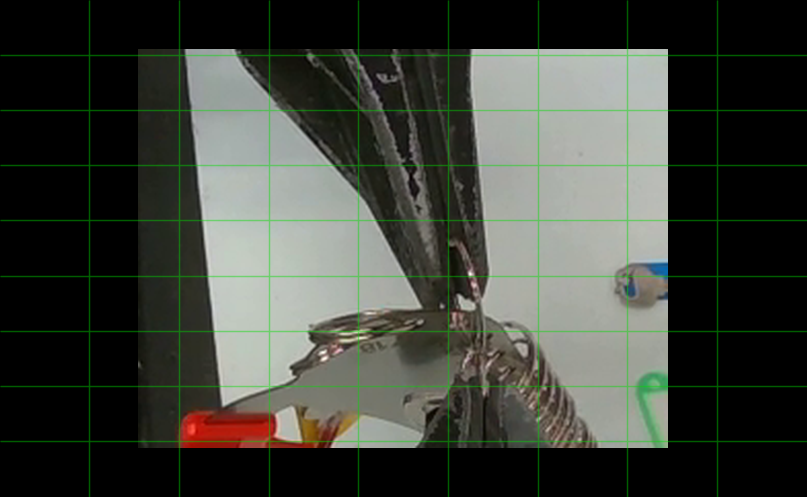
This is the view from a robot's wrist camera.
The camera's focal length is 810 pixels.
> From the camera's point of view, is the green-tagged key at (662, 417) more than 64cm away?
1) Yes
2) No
2
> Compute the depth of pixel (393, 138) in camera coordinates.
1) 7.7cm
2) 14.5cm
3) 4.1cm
2
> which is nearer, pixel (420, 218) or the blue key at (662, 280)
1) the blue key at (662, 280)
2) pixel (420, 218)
2
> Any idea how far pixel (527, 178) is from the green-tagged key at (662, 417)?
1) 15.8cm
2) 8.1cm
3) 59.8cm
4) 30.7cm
1
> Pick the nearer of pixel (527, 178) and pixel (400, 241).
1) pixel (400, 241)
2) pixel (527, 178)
1
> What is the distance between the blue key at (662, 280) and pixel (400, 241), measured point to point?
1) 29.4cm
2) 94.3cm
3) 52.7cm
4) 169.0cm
1
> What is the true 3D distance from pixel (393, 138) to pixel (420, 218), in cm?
1.5cm
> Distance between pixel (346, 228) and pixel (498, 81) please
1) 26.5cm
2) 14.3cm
2
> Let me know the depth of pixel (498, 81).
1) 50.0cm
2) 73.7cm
1
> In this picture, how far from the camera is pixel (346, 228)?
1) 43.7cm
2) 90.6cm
1
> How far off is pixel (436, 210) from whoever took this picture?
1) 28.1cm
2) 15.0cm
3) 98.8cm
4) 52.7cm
2
